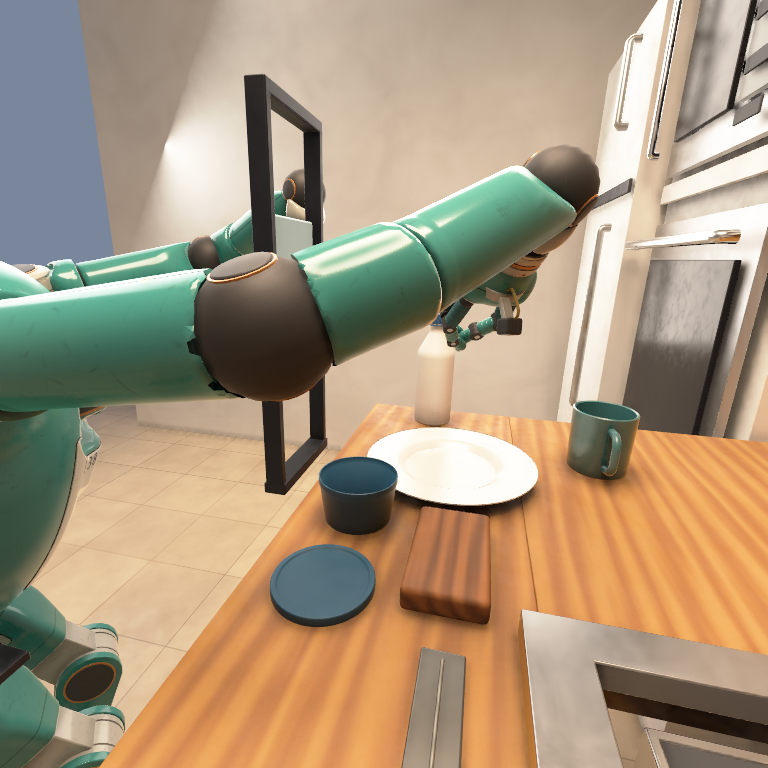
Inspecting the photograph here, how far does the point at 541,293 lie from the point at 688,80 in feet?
3.86

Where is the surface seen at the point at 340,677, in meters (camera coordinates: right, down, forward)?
(-0.033, 0.222, 0.325)

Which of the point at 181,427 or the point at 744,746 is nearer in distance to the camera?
the point at 744,746

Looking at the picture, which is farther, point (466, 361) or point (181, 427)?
point (181, 427)

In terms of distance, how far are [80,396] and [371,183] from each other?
7.468ft

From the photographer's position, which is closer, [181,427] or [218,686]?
[218,686]

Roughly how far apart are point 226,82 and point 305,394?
1775 mm

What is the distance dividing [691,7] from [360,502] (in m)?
1.61

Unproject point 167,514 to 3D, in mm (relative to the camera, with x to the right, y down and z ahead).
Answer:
(-1034, 623, 2054)

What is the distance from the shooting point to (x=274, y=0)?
2.16 metres

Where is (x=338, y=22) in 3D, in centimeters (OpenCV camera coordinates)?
(-22.5, -178.7, 212.7)

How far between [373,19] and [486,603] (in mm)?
2612

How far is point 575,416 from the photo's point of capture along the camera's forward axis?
2.110 feet

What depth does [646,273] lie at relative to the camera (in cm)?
137.1

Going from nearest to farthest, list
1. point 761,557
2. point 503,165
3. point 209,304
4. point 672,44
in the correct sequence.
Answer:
point 209,304 < point 761,557 < point 672,44 < point 503,165

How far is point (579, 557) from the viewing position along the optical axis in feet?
1.53

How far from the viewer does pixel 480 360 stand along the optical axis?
242.1cm

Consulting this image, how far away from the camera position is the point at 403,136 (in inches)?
86.61

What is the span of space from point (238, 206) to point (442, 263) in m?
2.56

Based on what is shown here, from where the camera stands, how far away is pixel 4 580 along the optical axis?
52.1cm

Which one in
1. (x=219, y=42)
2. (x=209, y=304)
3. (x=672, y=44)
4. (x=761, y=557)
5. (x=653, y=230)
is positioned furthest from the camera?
(x=219, y=42)

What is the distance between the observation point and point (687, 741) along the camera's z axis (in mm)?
288

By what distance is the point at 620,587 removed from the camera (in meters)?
0.42
